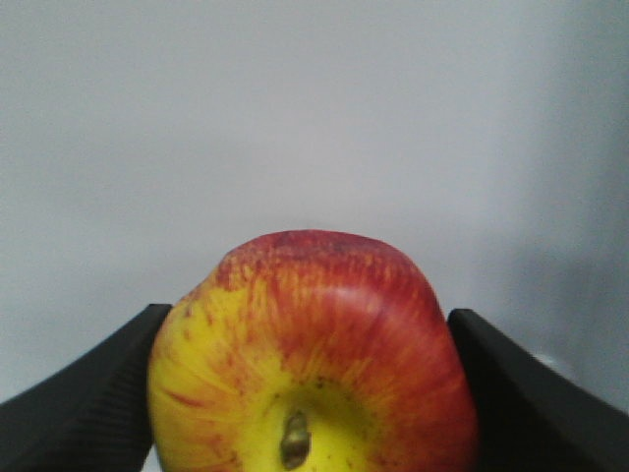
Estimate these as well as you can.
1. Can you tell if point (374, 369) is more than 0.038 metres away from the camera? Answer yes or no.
Yes.
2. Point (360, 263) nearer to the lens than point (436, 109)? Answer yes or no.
Yes.
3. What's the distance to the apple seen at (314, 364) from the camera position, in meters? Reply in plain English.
Looks like 0.090 metres.
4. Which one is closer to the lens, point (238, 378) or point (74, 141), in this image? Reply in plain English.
Point (238, 378), it seems.
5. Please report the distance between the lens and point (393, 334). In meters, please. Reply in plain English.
0.090 metres.
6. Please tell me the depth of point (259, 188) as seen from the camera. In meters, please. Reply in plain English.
0.171 metres.
